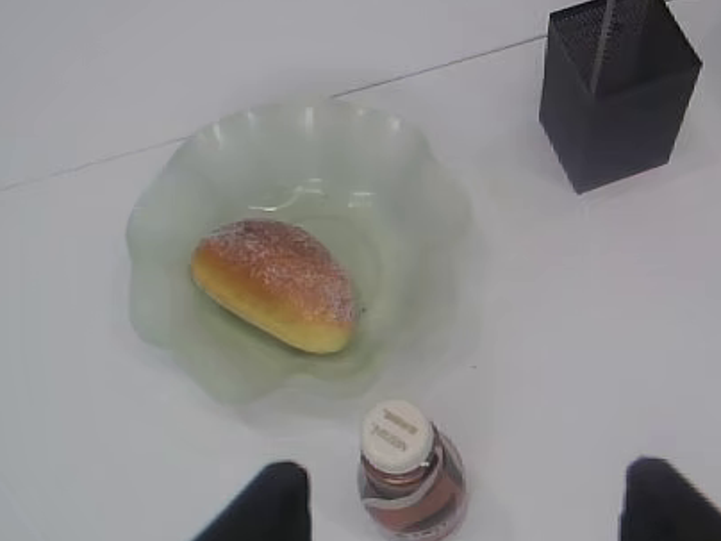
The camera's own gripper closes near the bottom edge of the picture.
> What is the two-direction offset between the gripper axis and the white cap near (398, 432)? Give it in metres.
In the gripper frame, pointing the fingers straight at the white cap near (398, 432) calls for a shift of 0.026 metres left and 0.122 metres down.
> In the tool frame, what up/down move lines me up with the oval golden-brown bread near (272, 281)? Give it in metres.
The gripper's vertical error to the oval golden-brown bread near (272, 281), expressed in its own frame, is 0.112 metres down.
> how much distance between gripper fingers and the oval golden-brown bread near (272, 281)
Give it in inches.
Around 16.8 inches to the oval golden-brown bread near (272, 281).
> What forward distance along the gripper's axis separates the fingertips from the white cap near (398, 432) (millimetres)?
235 millimetres or so.
